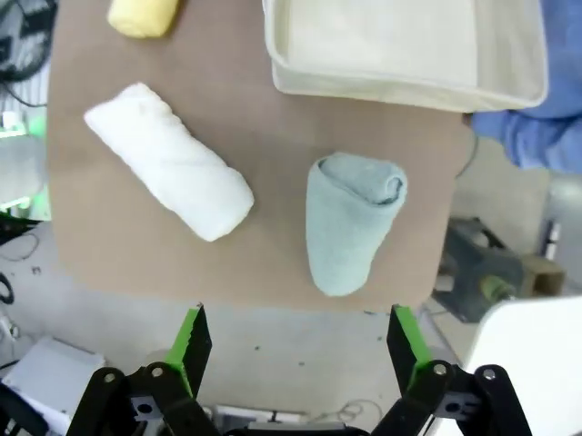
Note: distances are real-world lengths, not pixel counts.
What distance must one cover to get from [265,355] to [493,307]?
1.284 metres

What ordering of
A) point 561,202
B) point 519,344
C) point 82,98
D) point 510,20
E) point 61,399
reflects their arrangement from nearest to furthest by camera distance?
point 510,20, point 82,98, point 519,344, point 61,399, point 561,202

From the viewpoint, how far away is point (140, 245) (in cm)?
44.2

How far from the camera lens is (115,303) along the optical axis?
148.6 centimetres

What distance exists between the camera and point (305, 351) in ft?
5.146

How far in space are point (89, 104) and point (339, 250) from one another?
38.8 cm

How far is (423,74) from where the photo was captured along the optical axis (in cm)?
37.2

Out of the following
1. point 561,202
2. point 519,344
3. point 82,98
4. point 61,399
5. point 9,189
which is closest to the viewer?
point 82,98

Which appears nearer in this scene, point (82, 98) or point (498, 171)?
point (82, 98)

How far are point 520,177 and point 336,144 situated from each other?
1.411m

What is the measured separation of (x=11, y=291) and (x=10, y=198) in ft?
5.368

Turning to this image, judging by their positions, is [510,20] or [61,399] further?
[61,399]

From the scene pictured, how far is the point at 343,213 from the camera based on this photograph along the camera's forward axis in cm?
27.3

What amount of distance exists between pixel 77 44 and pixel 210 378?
1679 millimetres

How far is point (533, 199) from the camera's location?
135.6 centimetres

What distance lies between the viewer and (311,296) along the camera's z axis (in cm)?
46.4

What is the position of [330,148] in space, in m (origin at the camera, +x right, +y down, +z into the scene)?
(0.049, -0.097, 0.404)

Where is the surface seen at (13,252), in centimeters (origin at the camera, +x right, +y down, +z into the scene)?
(-160.8, 15.6, 140.8)

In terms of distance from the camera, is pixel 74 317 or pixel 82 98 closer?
pixel 82 98

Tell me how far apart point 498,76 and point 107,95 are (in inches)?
19.94

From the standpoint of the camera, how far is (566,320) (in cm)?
50.9

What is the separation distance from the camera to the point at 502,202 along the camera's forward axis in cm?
136.0

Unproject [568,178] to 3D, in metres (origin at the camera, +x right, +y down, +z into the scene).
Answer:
(1.510, -0.259, 1.323)
